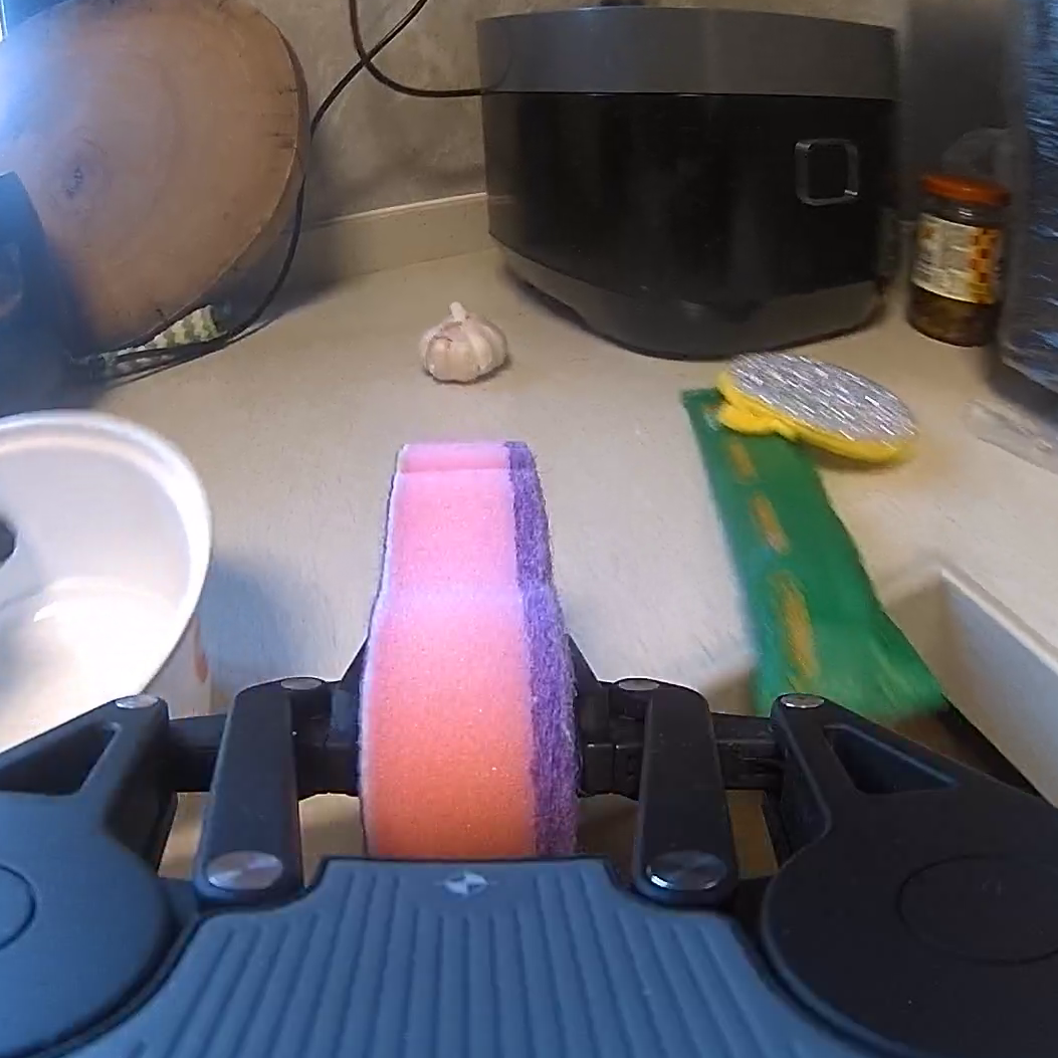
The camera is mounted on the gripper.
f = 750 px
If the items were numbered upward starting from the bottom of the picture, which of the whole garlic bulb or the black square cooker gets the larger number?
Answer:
the black square cooker
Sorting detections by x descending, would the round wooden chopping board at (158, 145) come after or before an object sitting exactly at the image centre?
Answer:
after
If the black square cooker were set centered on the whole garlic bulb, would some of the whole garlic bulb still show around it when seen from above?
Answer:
no
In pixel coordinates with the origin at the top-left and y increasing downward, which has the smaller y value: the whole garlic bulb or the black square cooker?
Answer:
the black square cooker
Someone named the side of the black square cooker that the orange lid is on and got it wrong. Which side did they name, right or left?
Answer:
left
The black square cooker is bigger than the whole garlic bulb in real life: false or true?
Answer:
true
